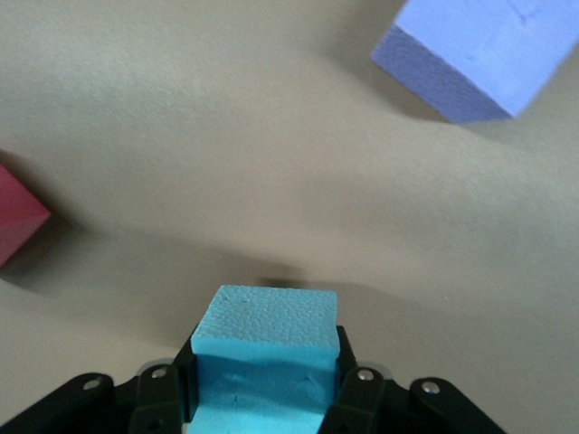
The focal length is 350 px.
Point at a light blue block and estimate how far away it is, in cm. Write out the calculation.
Pixel: (266, 343)
Endpoints: (197, 359), (335, 363)
Size in the image = √((335 - 197)² + (363 - 359)²) = 138 px
Physical size ≈ 5.0 cm
Distance from the camera = focal length · physical size / size in the image = 350 · 5.0 / 138 = 12.7 cm
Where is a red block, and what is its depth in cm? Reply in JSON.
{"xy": [23, 214], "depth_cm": 19.1}
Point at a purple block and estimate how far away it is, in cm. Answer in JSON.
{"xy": [477, 59], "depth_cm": 12.7}
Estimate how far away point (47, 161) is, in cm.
20.3
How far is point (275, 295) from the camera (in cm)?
15.9
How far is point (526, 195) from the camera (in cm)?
19.5
